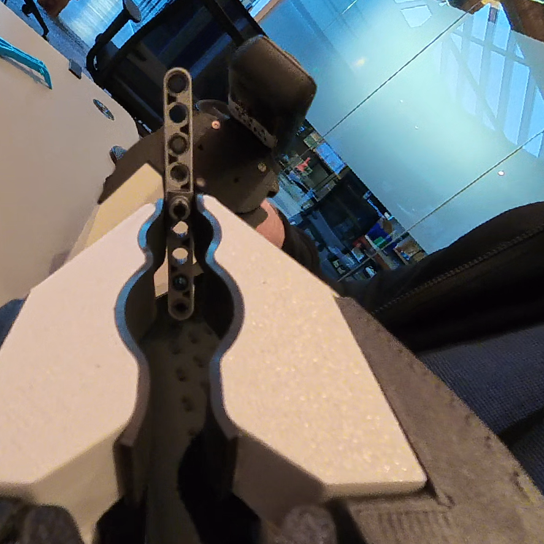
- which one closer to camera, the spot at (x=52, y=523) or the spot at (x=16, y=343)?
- The spot at (x=52, y=523).
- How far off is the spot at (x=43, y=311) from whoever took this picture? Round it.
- 9 cm.
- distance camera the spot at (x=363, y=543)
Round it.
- 6 cm.
